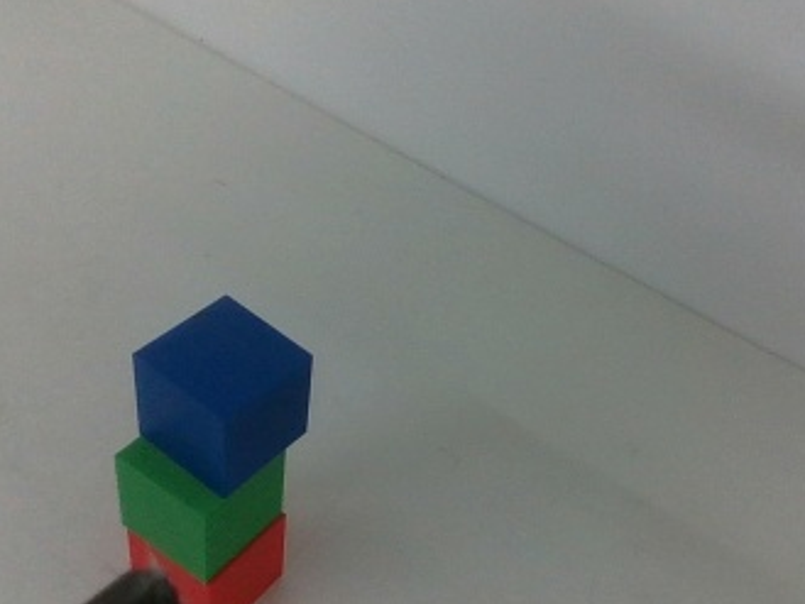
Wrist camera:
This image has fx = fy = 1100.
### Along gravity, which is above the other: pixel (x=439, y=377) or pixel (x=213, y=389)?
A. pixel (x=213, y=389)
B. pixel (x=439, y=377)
A

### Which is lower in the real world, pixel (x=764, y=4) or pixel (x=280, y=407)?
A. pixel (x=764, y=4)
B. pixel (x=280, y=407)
B

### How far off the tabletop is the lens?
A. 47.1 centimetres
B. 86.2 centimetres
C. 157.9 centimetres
A

